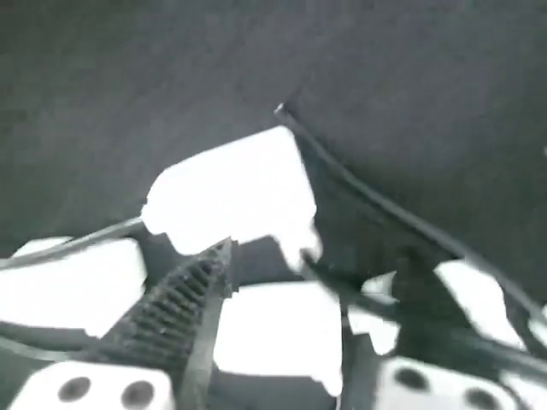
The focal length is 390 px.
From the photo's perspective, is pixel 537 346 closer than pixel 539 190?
No

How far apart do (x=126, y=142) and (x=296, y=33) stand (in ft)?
0.230

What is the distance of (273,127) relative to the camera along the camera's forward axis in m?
0.136

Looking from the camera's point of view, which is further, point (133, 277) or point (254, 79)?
point (133, 277)

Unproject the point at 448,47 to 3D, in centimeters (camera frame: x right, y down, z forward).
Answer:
(5.6, -4.8, 12.2)

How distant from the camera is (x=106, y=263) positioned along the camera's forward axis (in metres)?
0.145

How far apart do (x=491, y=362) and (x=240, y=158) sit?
9.3 centimetres

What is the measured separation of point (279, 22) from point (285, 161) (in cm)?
4.4

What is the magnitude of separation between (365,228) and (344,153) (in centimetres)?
3.3

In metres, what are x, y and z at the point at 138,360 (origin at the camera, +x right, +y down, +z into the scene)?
(-0.027, 0.033, 0.081)

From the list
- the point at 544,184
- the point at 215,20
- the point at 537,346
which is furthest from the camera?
the point at 537,346

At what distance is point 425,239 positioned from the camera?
0.155 m

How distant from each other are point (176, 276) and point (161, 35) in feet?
0.249

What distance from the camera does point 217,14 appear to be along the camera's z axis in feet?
0.395

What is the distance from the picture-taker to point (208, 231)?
5.67 inches

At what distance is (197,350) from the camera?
9.0cm

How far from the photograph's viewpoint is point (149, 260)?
16.4cm

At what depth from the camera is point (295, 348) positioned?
160mm

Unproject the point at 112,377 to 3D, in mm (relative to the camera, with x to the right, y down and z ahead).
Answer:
(-29, 34, 74)

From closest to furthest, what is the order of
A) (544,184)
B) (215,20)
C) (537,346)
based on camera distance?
(215,20) → (544,184) → (537,346)

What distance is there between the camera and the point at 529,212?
0.483 ft

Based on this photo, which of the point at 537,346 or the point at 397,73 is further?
the point at 537,346

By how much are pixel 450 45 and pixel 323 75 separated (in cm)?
4.0
